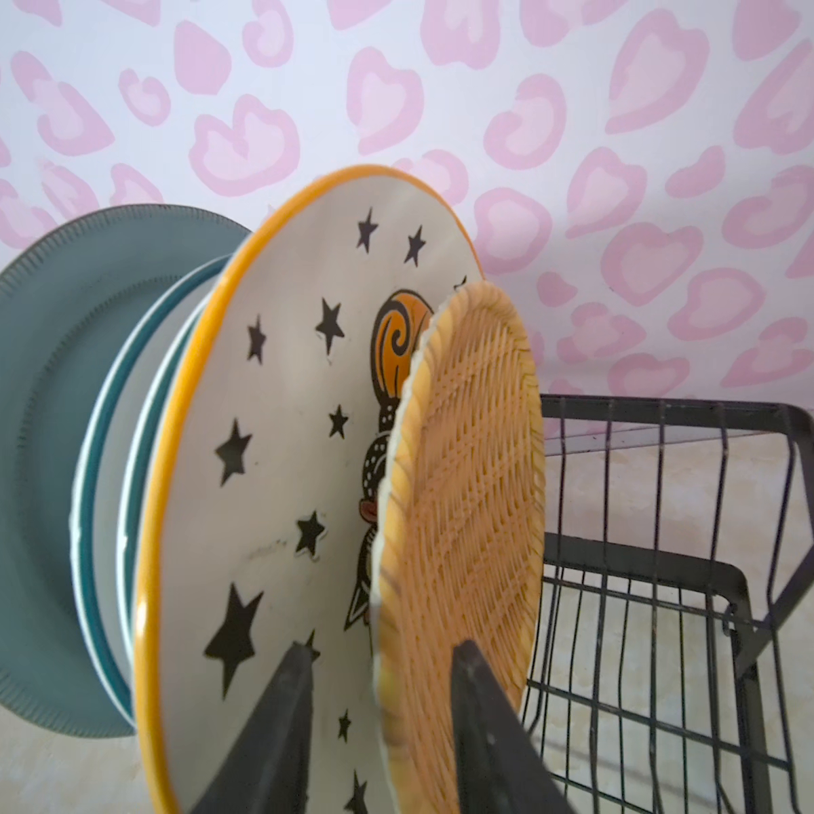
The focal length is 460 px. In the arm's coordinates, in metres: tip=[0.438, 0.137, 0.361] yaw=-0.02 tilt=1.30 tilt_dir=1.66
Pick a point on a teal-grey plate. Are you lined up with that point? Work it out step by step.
Teal-grey plate: at (11, 458)
Going straight down, the gripper lands at: (383, 681)
Error right in the picture ≈ -0.122 m
Error up in the picture ≈ 0.071 m
Picture right, in the arm's axes = (cos(yaw), sin(yaw)) = (cos(-0.02), sin(-0.02)) = (1.000, -0.020)
Picture up, in the arm's axes = (-sin(yaw), cos(yaw)) = (0.020, 1.000)
Move = error right * picture right + error up * picture up = -0.122 * (1.000, -0.020) + 0.071 * (0.020, 1.000) = (-0.121, 0.073) m
Goal = tip + move = (0.438, 0.137) + (-0.121, 0.073) = (0.317, 0.210) m
Distance to move = sqrt((-0.121)^2 + 0.073^2) = 0.141 m
Lined up (within 0.02 m)? 0.141 >= 0.02, so no
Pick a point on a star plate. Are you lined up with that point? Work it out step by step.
Star plate: at (265, 458)
Going straight down, the gripper lands at: (383, 681)
Error right in the picture ≈ -0.021 m
Error up in the picture ≈ 0.044 m
Picture right, in the arm's axes = (cos(yaw), sin(yaw)) = (cos(-0.02), sin(-0.02)) = (1.000, -0.020)
Picture up, in the arm's axes = (-sin(yaw), cos(yaw)) = (0.020, 1.000)
Move = error right * picture right + error up * picture up = -0.021 * (1.000, -0.020) + 0.044 * (0.020, 1.000) = (-0.020, 0.044) m
Goal = tip + move = (0.438, 0.137) + (-0.020, 0.044) = (0.418, 0.181) m
Distance to move = sqrt((-0.020)^2 + 0.044^2) = 0.048 m
Lined up (within 0.02 m)? 0.048 >= 0.02, so no
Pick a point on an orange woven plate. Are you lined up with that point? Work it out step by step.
Orange woven plate: at (475, 458)
Going straight down, the gripper lands at: (383, 681)
Error right in the picture ≈ 0.025 m
Error up in the picture ≈ 0.085 m
Picture right, in the arm's axes = (cos(yaw), sin(yaw)) = (cos(-0.02), sin(-0.02)) = (1.000, -0.020)
Picture up, in the arm's axes = (-sin(yaw), cos(yaw)) = (0.020, 1.000)
Move = error right * picture right + error up * picture up = 0.025 * (1.000, -0.020) + 0.085 * (0.020, 1.000) = (0.027, 0.085) m
Goal = tip + move = (0.438, 0.137) + (0.027, 0.085) = (0.465, 0.222) m
Distance to move = sqrt(0.027^2 + 0.085^2) = 0.089 m
Lined up (within 0.02 m)? 0.089 >= 0.02, so no
